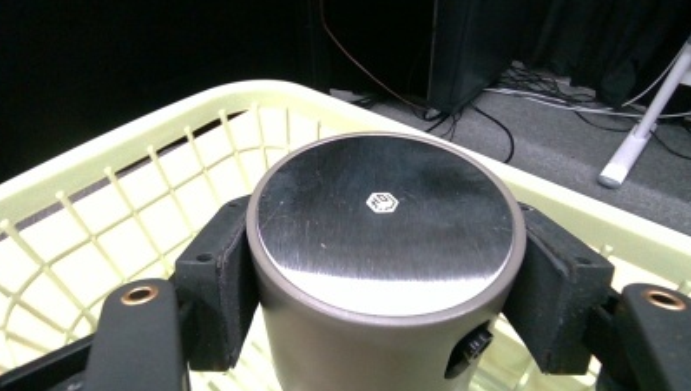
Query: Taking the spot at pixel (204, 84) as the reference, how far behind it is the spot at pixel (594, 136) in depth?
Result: 0.34 m
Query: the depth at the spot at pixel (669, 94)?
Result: 1.35 m
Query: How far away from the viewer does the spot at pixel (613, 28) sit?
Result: 1.54 m
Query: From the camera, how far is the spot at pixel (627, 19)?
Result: 1.49 m
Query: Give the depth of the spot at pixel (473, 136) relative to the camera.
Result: 1.60 m
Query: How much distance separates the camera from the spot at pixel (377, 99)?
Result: 1.60 m
